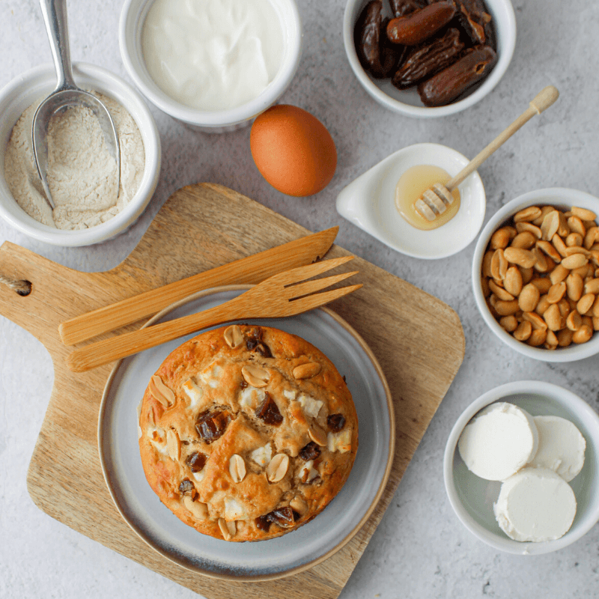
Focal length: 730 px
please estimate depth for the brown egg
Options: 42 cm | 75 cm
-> 42 cm
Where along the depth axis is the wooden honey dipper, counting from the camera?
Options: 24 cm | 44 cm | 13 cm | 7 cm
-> 44 cm
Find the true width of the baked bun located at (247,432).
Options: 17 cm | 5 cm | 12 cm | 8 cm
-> 12 cm
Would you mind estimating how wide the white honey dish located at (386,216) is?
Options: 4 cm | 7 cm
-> 7 cm
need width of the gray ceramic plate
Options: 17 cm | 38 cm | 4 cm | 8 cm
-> 17 cm
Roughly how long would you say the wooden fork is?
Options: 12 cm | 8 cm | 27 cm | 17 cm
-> 17 cm
